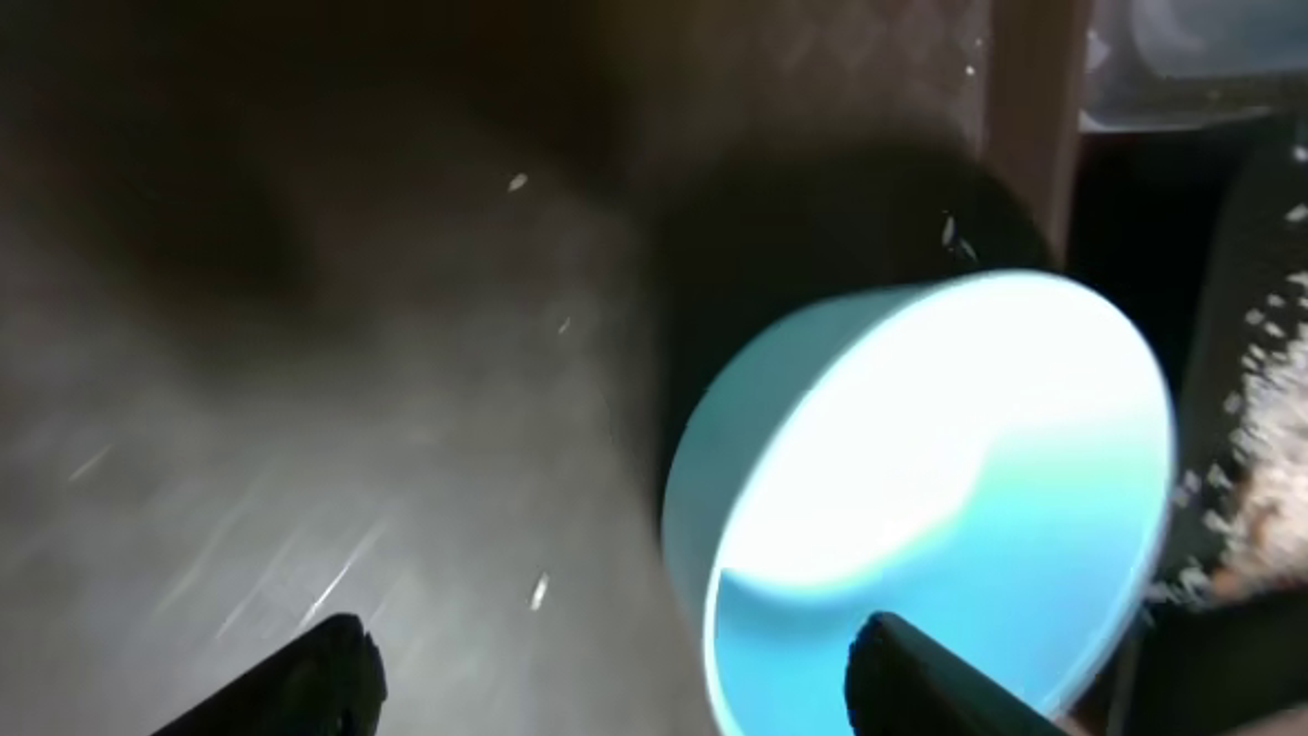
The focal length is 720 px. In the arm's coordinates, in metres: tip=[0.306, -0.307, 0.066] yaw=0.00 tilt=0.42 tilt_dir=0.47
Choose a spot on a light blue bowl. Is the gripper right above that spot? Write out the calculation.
Light blue bowl: at (932, 510)
Going straight down, the gripper lands at: (484, 478)
Gap right in the image ≈ 0.122 m
Gap up in the image ≈ -0.023 m
Image right, in the arm's axes = (cos(yaw), sin(yaw)) = (cos(0.00), sin(0.00)) = (1.000, 0.000)
Image up, in the arm's axes = (-sin(yaw), cos(yaw)) = (0.000, 1.000)
Move = gap right × image right + gap up × image up = 0.122 × (1.000, 0.000) + (-0.023) × (0.000, 1.000) = (0.122, -0.023) m
Goal = tip + move = (0.306, -0.307) + (0.122, -0.023) = (0.428, -0.330) m
Distance to move = √(0.122² + (-0.023)²) = 0.124 m
Lined up (within 0.02 m)? 0.124 ≥ 0.02, so no
